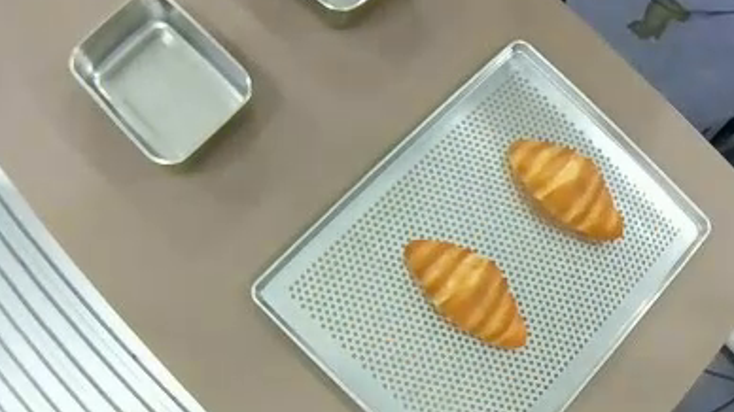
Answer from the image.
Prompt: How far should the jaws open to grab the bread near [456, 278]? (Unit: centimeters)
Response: 6.6 cm

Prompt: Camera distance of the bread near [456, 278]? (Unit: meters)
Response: 0.640 m

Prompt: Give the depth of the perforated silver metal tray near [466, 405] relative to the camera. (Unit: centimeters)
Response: 66.3 cm

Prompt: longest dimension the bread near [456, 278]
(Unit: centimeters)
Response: 12.4 cm

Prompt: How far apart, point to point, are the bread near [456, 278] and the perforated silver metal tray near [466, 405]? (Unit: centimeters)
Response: 12.9 cm

